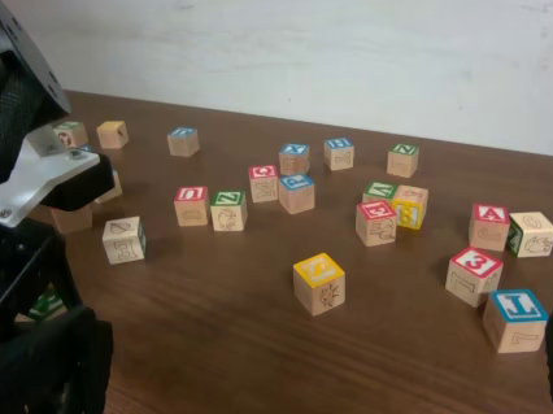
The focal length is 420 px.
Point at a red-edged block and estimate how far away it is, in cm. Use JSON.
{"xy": [474, 270], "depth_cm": 32.4}
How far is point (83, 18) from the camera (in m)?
0.781
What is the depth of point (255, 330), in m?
0.317
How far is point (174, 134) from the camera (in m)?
0.579
